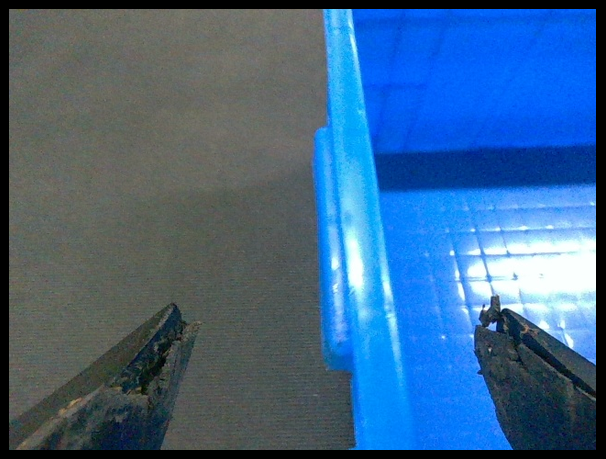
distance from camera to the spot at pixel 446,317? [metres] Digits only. 0.28
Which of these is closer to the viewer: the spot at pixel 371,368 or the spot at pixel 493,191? spot at pixel 371,368
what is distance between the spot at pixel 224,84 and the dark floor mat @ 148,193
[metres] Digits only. 0.17
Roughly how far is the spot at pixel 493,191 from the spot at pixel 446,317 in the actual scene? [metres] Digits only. 0.13
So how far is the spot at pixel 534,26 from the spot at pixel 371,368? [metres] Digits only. 0.25
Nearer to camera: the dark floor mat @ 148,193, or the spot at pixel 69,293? spot at pixel 69,293
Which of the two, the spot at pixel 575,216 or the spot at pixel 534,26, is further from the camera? spot at pixel 575,216
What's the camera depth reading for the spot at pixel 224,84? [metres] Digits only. 0.44
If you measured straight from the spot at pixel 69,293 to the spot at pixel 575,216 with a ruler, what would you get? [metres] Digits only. 0.43
